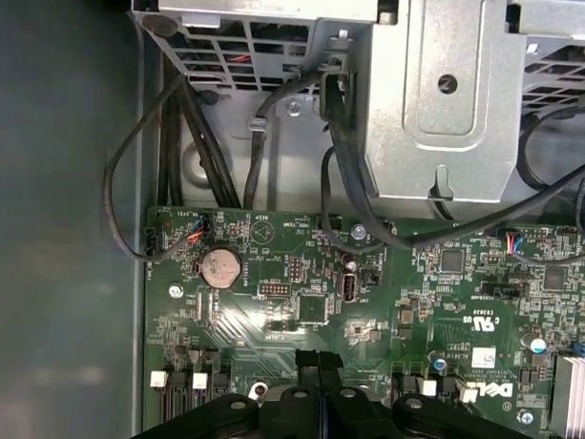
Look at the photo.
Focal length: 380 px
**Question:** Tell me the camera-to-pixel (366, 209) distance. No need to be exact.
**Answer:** Roughly 136 millimetres.

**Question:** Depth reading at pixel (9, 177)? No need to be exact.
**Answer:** Roughly 101 millimetres.

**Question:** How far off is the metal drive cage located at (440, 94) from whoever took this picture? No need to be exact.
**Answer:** Roughly 116 millimetres.

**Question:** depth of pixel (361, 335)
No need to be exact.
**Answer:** Roughly 206 millimetres.

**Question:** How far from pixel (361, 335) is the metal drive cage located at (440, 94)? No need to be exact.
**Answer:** Roughly 136 millimetres.

